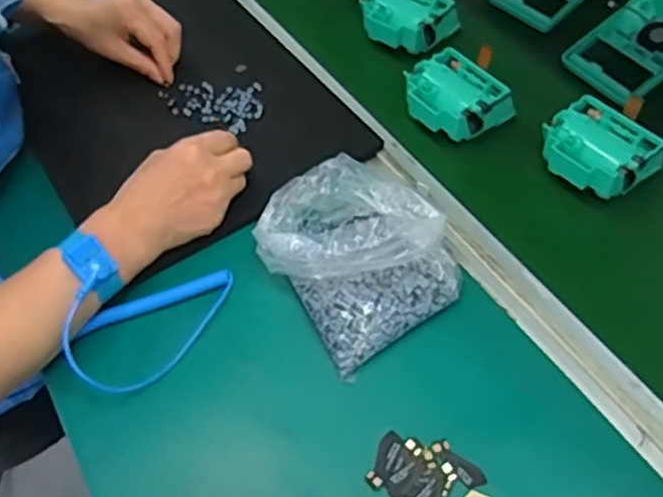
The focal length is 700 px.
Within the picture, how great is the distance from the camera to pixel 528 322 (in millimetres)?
491

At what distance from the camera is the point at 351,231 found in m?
0.471

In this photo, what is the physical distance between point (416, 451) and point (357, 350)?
0.245ft

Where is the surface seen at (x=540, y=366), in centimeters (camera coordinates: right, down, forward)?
(13.6, 7.8, 47.1)

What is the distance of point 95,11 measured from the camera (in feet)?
2.016

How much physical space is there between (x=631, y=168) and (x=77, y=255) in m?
0.406

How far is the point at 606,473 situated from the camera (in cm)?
42.6

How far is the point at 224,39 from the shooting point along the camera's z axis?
0.688m

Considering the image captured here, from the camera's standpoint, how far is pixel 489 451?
0.439m

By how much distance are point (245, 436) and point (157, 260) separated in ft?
0.495

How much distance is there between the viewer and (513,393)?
459 mm

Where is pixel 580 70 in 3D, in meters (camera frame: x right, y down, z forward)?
(0.223, -0.161, 0.649)

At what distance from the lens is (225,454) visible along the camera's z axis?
447mm

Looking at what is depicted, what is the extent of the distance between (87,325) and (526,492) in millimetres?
308

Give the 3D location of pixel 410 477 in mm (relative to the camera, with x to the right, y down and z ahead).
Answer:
(47, 140, 430)

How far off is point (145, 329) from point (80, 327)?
4.5 cm

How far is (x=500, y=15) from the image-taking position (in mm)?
713
